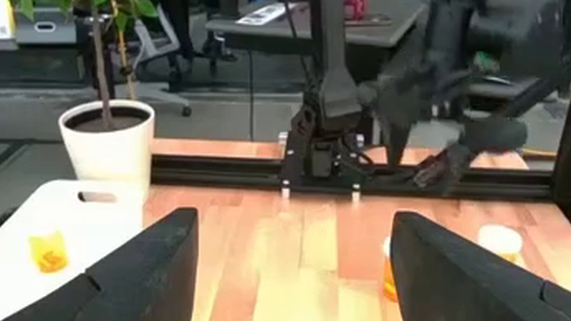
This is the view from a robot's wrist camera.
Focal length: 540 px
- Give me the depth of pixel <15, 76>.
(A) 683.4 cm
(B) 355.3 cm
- B
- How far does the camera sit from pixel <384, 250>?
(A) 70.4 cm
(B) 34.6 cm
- A
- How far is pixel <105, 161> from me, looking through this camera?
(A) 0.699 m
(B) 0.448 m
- A
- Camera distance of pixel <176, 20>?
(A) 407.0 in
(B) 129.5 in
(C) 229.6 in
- B
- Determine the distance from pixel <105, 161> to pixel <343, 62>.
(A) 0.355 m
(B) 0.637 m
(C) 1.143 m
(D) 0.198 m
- A
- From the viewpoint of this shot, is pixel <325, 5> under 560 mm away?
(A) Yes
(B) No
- B
